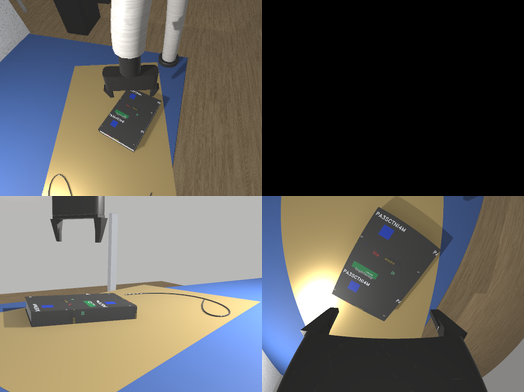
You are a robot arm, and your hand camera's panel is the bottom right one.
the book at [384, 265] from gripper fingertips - 5 inches
